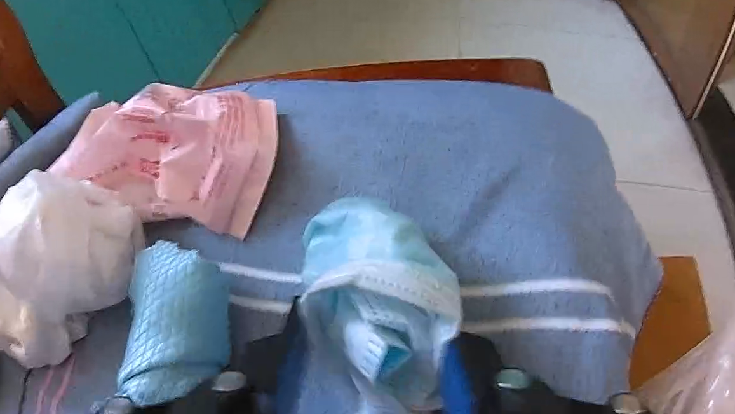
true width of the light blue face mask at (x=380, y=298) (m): 0.04
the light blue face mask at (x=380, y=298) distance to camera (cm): 10
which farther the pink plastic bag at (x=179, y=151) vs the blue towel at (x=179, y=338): pink plastic bag
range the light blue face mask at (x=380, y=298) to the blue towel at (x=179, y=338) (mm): 71
